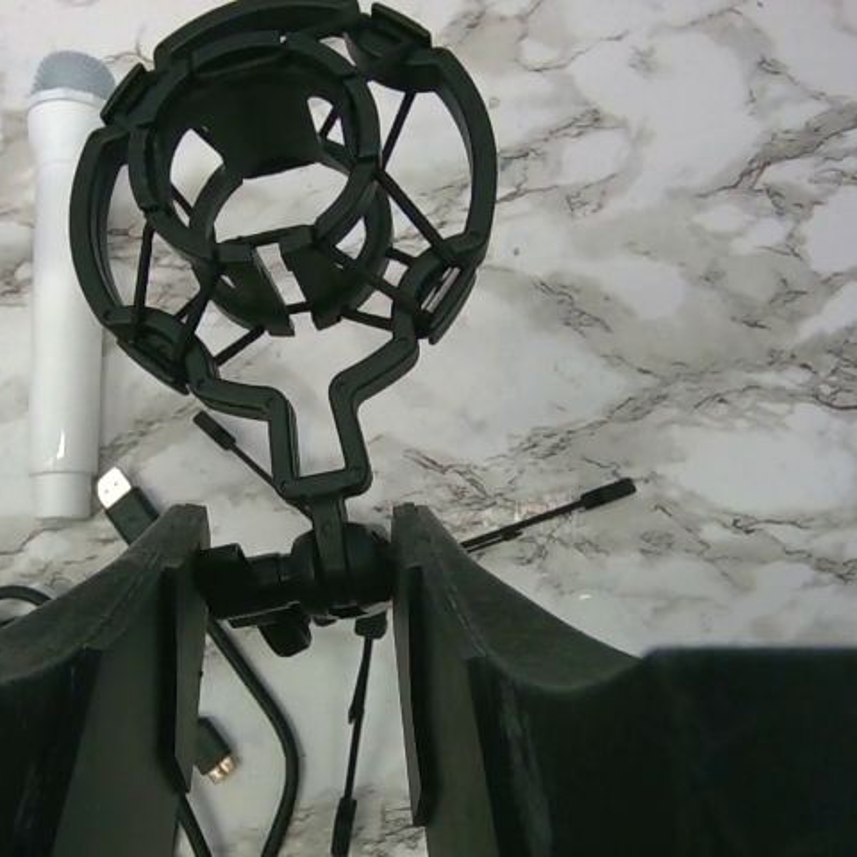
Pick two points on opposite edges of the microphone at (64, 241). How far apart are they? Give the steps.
Physical span ≈ 22.8 cm
Edges: (53, 516), (72, 52)
Span in the image = √((72 − 53)² + (516 − 52)²) = 464 px
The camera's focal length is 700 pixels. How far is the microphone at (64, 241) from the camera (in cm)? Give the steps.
Distance from the camera = focal length × physical span ÷ span in the image = 700 × 22.8 ÷ 464 = 34.4 cm
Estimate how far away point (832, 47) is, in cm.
34.5
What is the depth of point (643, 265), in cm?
33.3
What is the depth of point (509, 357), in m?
0.331
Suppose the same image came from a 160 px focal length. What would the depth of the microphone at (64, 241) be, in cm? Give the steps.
Distance from the camera = focal length × physical span ÷ span in the image = 160 × 22.8 ÷ 464 = 7.9 cm
